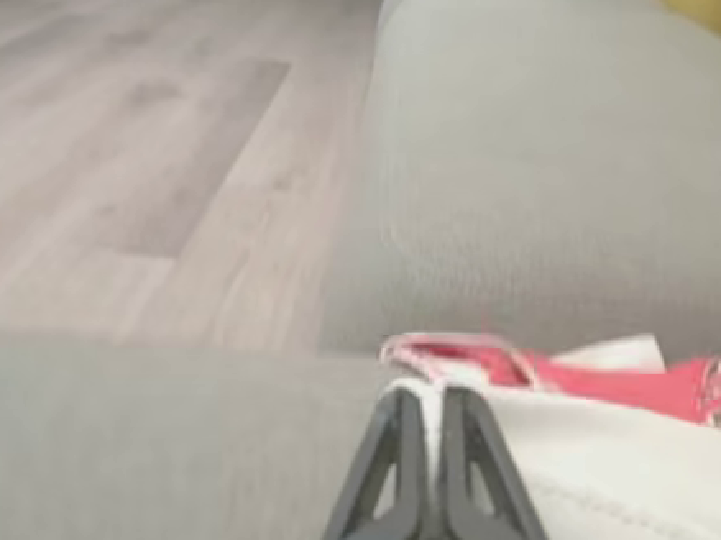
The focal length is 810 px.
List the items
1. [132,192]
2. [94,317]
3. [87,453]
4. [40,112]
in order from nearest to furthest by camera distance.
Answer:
1. [87,453]
2. [94,317]
3. [132,192]
4. [40,112]

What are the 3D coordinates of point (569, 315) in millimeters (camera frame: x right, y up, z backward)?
(125, -28, -474)

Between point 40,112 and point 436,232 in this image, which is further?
point 40,112

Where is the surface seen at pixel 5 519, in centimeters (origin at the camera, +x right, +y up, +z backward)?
(-10.5, -7.4, -24.0)

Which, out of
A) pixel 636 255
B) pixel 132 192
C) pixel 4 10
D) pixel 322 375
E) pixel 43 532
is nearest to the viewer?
pixel 43 532

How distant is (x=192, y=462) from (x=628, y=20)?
42.21 inches

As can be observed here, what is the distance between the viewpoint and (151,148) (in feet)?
5.18

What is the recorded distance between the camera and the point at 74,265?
1148 millimetres

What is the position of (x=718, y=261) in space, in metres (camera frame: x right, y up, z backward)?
(0.228, 0.006, -0.497)

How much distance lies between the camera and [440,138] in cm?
65.9

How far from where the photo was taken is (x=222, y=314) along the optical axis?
1.06 meters

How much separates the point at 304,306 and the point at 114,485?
832 mm

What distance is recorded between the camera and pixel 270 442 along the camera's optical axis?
11.04 inches

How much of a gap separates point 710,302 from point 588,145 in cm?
19.5

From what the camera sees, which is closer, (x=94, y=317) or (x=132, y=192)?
(x=94, y=317)

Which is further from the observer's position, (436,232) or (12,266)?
(12,266)

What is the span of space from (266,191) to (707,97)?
826mm

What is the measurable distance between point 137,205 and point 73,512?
114.2cm

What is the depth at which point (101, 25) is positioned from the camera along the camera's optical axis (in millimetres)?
2457

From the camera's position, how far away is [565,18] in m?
1.09

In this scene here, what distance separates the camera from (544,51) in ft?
2.93

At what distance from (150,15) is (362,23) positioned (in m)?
0.68

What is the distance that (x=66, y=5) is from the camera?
2657mm
